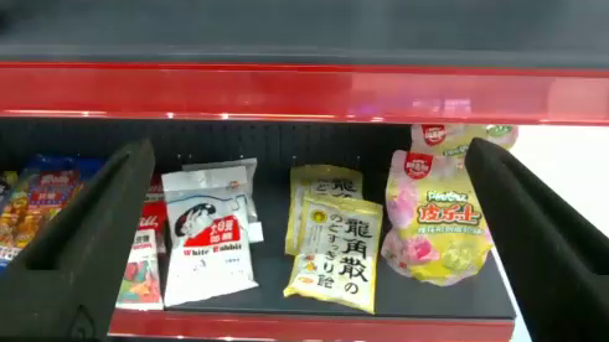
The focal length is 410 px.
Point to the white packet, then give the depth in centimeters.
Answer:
[206,247], 62.8 centimeters

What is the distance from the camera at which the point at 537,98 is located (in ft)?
0.959

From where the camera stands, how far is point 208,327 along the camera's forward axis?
1.980 ft

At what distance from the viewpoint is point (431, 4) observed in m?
0.355

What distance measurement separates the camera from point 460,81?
285 mm

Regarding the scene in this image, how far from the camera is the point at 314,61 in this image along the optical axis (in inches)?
11.16

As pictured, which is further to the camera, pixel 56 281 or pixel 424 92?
pixel 424 92

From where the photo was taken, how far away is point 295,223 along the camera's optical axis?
687mm

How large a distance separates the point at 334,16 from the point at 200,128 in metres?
0.457

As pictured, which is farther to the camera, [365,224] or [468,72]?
[365,224]

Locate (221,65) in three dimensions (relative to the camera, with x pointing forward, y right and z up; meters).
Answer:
(0.276, -0.056, 0.072)

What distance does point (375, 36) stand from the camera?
0.306 metres

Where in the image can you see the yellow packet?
[334,252]

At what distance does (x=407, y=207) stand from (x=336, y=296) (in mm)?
164

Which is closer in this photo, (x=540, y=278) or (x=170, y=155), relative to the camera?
(x=540, y=278)

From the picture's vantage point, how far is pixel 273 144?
0.760 metres

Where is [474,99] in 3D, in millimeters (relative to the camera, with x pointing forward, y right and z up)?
(290, 117, 49)

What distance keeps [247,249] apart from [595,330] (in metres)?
0.580

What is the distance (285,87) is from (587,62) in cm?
20.4
